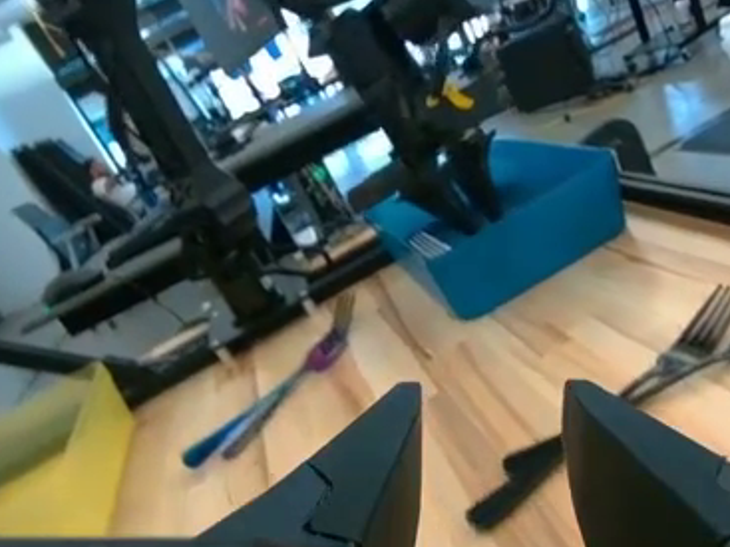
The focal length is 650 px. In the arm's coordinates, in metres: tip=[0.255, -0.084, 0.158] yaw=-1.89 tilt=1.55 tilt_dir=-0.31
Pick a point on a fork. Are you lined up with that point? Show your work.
Fork: at (530, 462)
Where the gripper would land if it went straight down: below the picture
Gap right in the picture ≈ -0.030 m
Gap up in the picture ≈ 0.198 m
Picture right, in the arm's axes = (cos(yaw), sin(yaw)) = (cos(-1.89), sin(-1.89)) = (-0.314, -0.949)
Picture up, in the arm's axes = (-sin(yaw), cos(yaw)) = (0.949, -0.314)
Move = gap right × picture right + gap up × picture up = -0.030 × (-0.314, -0.949) + 0.198 × (0.949, -0.314) = (0.197, -0.034) m
New position = tip + move = (0.255, -0.084) + (0.197, -0.034) = (0.452, -0.118) m
Distance to move = √(0.197² + (-0.034)²) = 0.200 m
Lined up (within 0.02 m)? 0.200 ≥ 0.02, so no
